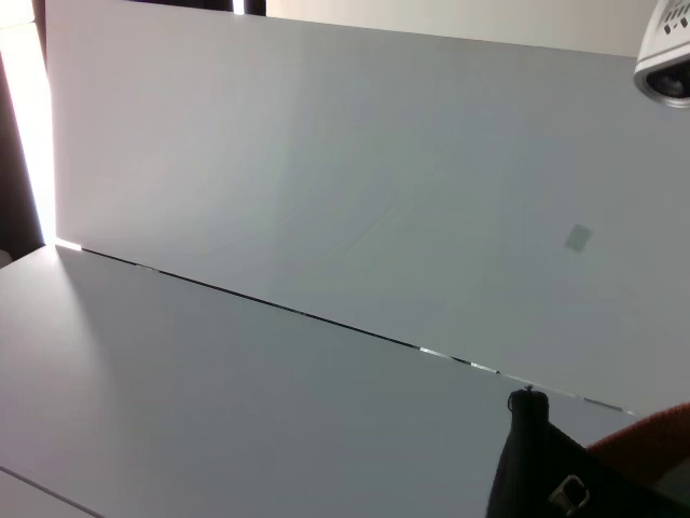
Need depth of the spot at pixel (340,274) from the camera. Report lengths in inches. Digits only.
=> 33.5
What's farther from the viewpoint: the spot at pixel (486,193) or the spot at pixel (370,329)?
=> spot at pixel (370,329)
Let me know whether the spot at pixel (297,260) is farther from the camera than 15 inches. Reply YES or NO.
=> YES
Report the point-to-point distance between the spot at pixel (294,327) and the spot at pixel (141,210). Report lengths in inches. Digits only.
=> 11.2
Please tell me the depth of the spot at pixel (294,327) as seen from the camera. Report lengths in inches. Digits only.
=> 34.2
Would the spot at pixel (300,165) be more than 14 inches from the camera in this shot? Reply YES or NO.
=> YES
